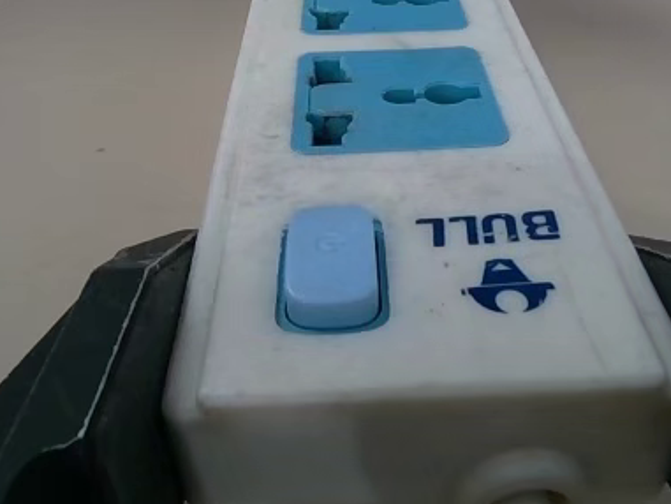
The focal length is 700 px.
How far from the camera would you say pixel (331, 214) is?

3.3 inches

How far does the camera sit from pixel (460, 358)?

2.7 inches

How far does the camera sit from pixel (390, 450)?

2.8 inches

